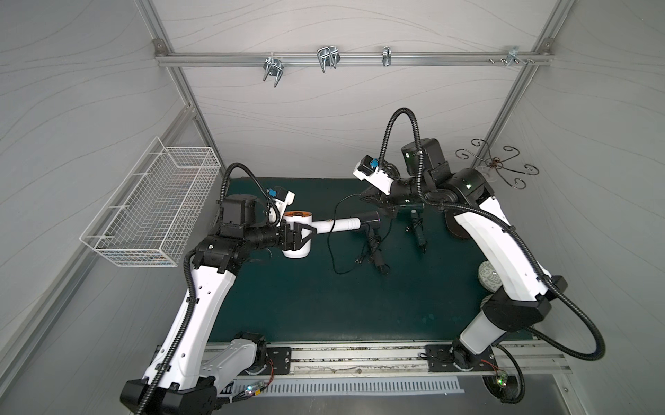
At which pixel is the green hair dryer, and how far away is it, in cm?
(423, 239), 99.2 cm
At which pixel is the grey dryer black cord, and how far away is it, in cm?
(357, 260), 95.5 cm
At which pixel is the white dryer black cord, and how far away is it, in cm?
(300, 301), 85.1 cm
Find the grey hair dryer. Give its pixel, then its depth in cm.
(374, 238), 97.8 cm
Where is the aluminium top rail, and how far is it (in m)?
(546, 58), 0.804 m
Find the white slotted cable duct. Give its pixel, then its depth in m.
(272, 387), 0.710 m
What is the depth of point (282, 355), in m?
0.752
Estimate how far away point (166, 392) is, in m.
0.357
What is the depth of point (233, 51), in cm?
81.8
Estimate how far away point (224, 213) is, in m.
0.510
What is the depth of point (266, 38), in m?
0.805
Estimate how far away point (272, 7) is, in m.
0.742
